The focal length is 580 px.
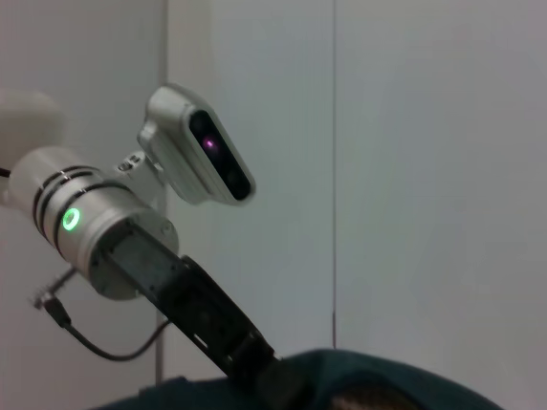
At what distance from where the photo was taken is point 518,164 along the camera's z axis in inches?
18.76

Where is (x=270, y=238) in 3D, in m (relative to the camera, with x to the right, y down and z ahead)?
(-0.005, 0.053, 0.913)

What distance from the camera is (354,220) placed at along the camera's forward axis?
0.70 meters

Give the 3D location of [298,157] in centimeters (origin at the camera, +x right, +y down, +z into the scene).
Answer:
(3.6, -6.8, 82.5)

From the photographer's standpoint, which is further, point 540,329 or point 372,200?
point 372,200

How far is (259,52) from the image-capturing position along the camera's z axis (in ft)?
3.11

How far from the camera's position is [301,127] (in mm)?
818

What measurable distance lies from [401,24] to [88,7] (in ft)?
3.67

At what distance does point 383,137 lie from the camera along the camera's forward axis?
64.3 centimetres

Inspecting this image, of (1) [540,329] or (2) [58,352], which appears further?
(2) [58,352]

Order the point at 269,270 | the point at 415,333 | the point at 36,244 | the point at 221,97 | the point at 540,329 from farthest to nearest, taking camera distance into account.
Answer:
the point at 36,244 > the point at 221,97 > the point at 269,270 > the point at 415,333 > the point at 540,329

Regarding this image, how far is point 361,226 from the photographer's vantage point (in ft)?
2.24

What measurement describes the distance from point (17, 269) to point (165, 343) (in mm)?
423

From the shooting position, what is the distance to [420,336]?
23.13 inches

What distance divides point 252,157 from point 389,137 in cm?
37.9

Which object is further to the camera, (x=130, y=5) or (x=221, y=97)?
(x=130, y=5)

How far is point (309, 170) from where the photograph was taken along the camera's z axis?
2.620ft

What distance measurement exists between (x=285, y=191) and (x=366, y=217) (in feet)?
0.71

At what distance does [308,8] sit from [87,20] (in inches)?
35.41

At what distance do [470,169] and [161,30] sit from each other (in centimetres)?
122.4

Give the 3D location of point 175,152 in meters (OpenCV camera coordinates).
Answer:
(-0.069, -0.037, 0.412)

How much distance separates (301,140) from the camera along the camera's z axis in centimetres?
81.8

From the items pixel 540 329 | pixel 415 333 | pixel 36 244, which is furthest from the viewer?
pixel 36 244
